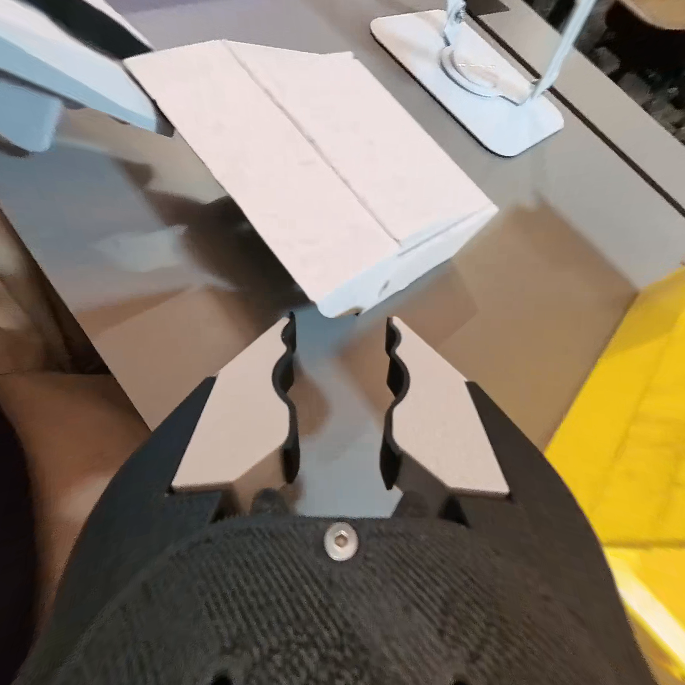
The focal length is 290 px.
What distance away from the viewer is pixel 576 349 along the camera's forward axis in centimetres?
23.5

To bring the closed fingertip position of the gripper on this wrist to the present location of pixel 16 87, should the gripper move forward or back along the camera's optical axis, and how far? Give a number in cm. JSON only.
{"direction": "back", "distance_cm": 3.2}

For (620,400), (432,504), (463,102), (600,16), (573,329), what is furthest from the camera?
(600,16)

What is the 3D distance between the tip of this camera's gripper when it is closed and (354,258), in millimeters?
36

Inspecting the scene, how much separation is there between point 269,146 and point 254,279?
0.075 meters

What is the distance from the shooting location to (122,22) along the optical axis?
0.139 m

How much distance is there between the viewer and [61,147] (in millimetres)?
184

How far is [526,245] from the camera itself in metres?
0.265

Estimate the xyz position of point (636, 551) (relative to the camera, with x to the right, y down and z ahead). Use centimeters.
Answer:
(10.8, 7.6, 10.5)

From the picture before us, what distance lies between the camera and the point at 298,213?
0.418 feet

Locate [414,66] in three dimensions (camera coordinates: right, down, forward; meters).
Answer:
(0.080, -0.304, 0.317)

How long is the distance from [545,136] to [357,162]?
330 millimetres

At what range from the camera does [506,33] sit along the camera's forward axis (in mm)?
415

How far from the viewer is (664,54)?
53.00 inches

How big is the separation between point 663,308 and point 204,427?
32.1cm

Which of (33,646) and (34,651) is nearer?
(34,651)

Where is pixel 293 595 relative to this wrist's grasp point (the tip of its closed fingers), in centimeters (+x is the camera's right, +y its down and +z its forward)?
(-0.7, 5.3, -10.9)

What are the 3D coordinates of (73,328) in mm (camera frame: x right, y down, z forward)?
(-238, -13, 254)

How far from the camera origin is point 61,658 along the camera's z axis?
0.134ft

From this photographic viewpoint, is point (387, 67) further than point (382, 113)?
Yes

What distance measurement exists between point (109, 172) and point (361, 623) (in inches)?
10.21

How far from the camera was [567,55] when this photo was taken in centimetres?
44.1

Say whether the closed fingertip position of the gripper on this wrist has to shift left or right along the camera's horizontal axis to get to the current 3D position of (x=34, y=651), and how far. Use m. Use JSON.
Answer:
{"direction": "left", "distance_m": 0.045}

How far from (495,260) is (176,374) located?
0.255 m

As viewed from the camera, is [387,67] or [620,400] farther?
[387,67]

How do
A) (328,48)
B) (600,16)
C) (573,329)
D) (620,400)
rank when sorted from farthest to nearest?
1. (600,16)
2. (328,48)
3. (573,329)
4. (620,400)

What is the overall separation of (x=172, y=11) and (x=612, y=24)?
231.3 cm
